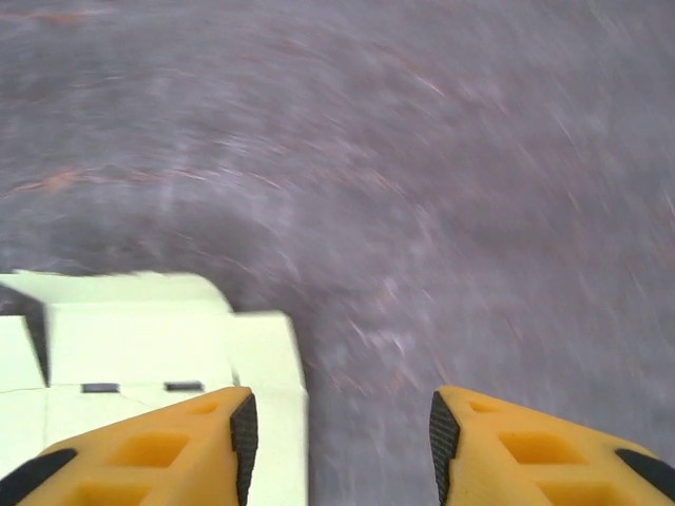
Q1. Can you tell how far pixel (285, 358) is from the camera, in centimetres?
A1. 20 centimetres

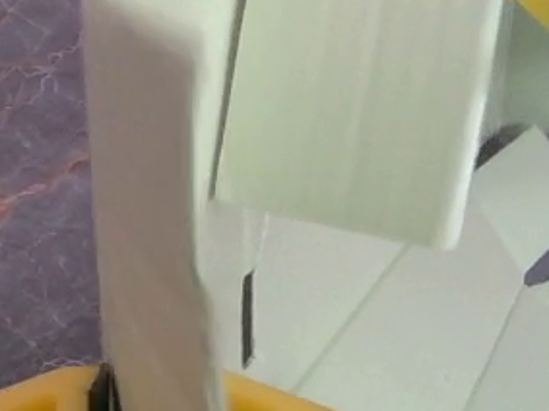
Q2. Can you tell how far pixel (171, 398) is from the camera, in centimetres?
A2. 6 centimetres

